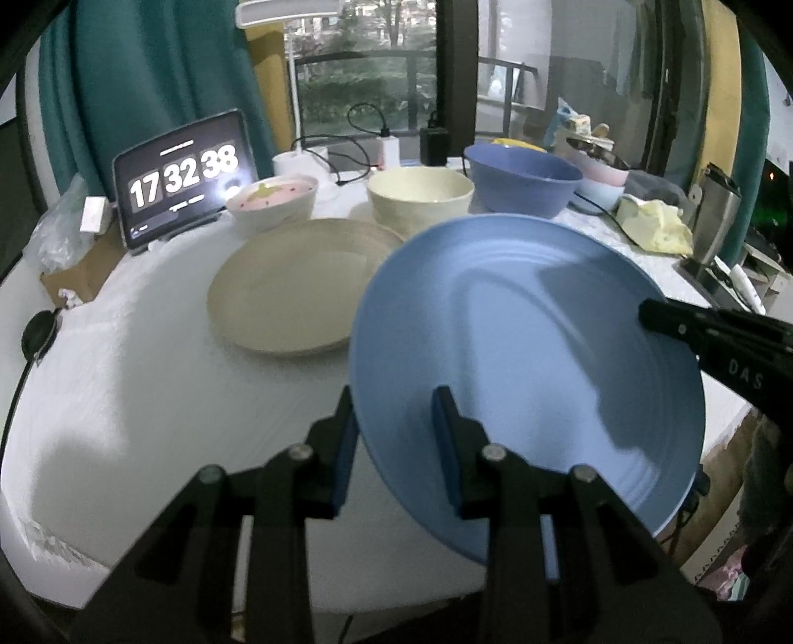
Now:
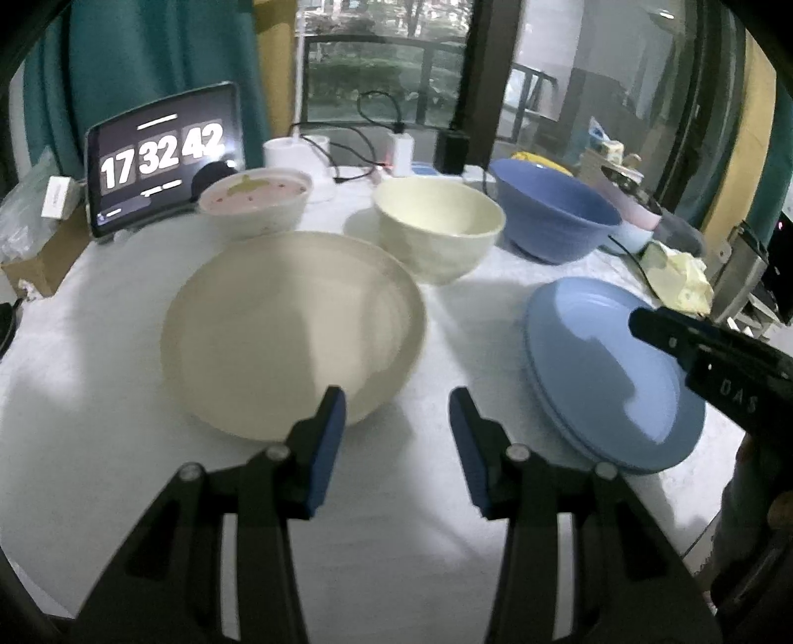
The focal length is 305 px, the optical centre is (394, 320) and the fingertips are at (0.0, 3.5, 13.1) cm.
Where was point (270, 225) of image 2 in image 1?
[289, 216]
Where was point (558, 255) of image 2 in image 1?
[532, 214]
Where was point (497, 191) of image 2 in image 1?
[472, 172]
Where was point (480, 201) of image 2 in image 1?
[453, 177]
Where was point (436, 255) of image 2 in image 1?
[422, 220]
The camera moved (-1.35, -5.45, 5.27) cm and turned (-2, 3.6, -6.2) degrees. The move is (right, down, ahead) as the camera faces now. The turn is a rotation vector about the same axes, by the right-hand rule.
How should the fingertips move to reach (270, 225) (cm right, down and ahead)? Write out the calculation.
In image 1: (289, 216)
Lens distortion: too large to triangulate
Depth by eye: about 24.9 cm
Right of the camera: about -11.1 cm
Down from the camera: about -8.6 cm
From the fingertips = (right, down, depth) - fingertips = (-11.1, -8.6, 24.9) - (0.0, 3.5, 13.1) = (-11.1, -12.1, 11.8) cm
Between the fingers? no
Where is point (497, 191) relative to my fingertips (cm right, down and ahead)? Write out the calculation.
In image 1: (472, 172)
Lens distortion: significant, but it mostly cancels in the depth
Corrected for the turn = (472, 172) rotated by (2, -3.6, 6.2) degrees = (469, 169)
Parallax in x = 469 - 497 = -28 px
Pixels from centre = 469 - 394 = 75 px
Depth = (focal length * move right - pixels from centre * move ahead) / parallax = (305 * (-1.35) - 75 * 5.27) / (-28) = (-411.75 - 395.25) / (-28) = -807 / (-28) = 28.8 cm
Right of the camera: about 10.9 cm
Down from the camera: about -13.6 cm
From the fingertips = (right, down, depth) - fingertips = (10.9, -13.6, 28.8) - (0.0, 3.5, 13.1) = (10.9, -17.1, 15.7) cm
Between the fingers? no
